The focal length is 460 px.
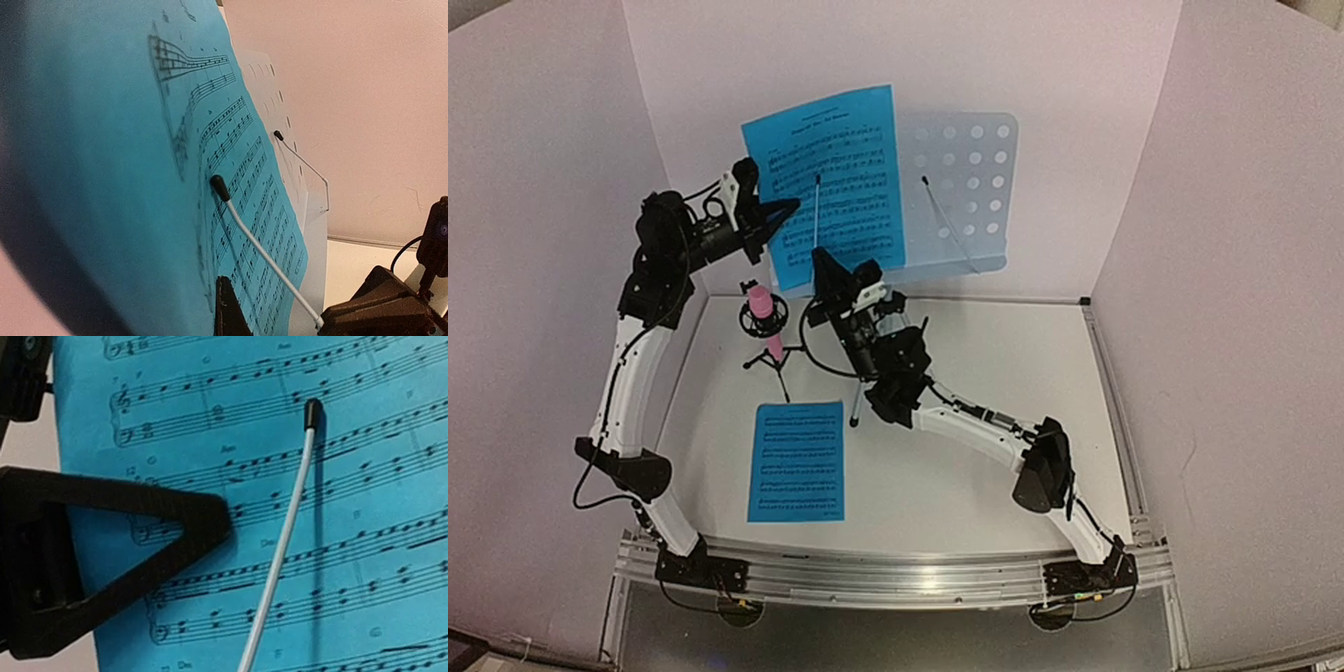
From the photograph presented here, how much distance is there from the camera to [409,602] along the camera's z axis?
12.2 centimetres

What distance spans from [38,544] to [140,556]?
3.6 cm

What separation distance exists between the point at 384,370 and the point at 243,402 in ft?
0.163

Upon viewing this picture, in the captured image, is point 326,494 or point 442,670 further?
point 326,494

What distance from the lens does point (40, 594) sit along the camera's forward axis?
148mm

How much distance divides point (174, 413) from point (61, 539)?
6.0 cm

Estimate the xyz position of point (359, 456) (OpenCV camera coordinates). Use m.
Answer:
(0.043, -0.015, 0.141)

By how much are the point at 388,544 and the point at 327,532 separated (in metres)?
0.020

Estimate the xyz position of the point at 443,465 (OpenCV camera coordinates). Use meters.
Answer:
(0.064, -0.011, 0.125)

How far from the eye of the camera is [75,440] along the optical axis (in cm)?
16.6

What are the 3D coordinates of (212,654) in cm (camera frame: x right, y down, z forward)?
(-0.4, 5.0, 14.9)

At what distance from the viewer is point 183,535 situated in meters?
0.150

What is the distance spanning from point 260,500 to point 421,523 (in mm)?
53

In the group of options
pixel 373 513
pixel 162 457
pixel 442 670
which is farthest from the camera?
pixel 162 457

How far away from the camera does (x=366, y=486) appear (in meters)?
0.138

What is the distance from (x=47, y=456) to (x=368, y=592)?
52.7cm

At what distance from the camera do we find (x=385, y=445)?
137 millimetres

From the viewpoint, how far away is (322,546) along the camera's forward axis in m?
0.142

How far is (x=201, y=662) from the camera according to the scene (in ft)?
0.490

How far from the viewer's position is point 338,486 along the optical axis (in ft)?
0.470

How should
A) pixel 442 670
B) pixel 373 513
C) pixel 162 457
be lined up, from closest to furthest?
pixel 442 670, pixel 373 513, pixel 162 457

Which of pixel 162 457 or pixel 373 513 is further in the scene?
pixel 162 457

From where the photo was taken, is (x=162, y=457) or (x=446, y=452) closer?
(x=446, y=452)
